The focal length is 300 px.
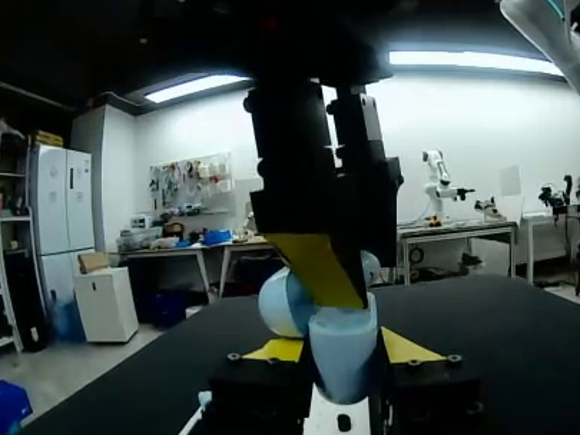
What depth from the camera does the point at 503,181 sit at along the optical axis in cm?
245.0

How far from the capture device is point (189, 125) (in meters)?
3.478

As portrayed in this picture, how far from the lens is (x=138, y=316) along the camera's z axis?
273.2cm

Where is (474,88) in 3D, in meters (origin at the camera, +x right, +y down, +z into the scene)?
(2.035, -1.513, 2.745)

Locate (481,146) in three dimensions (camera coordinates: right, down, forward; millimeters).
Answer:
(2022, -780, 2704)

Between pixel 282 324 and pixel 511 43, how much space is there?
3950mm

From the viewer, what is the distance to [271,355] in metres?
0.089

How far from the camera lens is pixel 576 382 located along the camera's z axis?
0.496 ft

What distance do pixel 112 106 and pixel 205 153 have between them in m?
1.508

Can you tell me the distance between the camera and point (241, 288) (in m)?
2.723

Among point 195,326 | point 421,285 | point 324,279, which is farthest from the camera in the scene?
point 421,285

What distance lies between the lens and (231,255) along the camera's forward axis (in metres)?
2.985

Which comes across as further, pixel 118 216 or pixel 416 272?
pixel 118 216

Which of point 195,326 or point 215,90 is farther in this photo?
point 215,90

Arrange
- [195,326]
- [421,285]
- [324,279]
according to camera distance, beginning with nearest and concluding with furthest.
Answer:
[324,279] → [195,326] → [421,285]

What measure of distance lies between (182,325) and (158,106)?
384.3 centimetres

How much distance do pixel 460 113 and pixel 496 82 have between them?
0.722 metres

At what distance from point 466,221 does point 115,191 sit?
3.798 metres

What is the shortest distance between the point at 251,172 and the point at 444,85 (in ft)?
7.781

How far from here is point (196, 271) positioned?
10.518ft

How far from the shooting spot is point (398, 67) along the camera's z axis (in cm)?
295.7

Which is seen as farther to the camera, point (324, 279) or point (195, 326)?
point (195, 326)

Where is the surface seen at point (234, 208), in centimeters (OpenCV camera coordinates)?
(-61.2, -10.0, 326.8)
